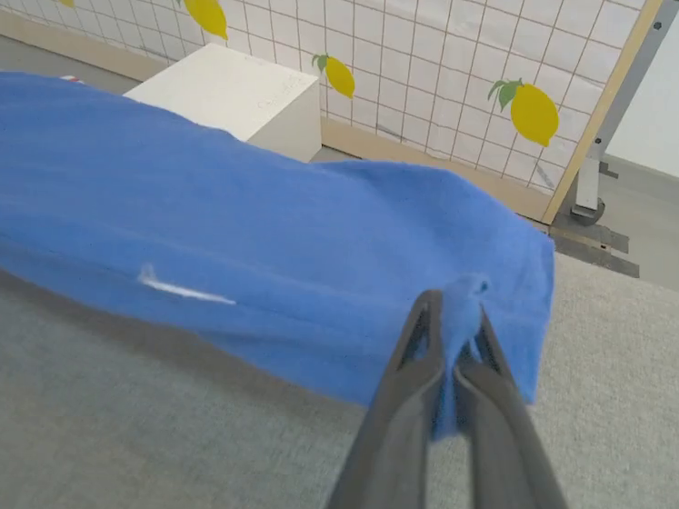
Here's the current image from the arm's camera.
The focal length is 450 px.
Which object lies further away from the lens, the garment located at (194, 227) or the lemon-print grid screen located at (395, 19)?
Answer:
the lemon-print grid screen
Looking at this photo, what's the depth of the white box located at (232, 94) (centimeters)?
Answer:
77.1 cm
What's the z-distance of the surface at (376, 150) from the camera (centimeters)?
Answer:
86.1 cm
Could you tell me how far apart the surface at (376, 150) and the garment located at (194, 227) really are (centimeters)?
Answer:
70.4 cm
